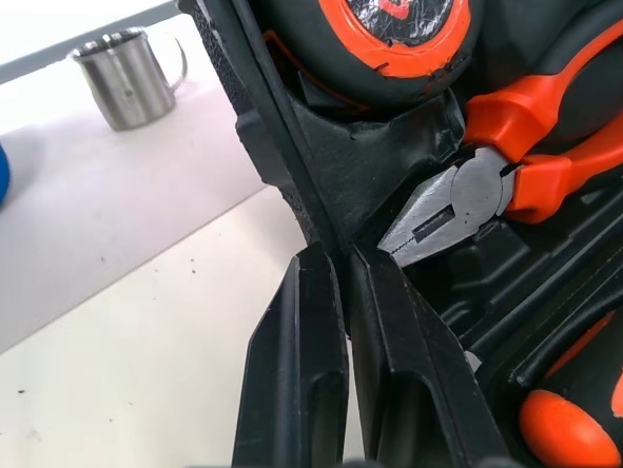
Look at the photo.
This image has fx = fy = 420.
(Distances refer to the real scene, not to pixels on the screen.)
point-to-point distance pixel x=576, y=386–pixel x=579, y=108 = 9 centimetres
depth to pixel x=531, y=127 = 12 centimetres
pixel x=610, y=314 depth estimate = 11 centimetres
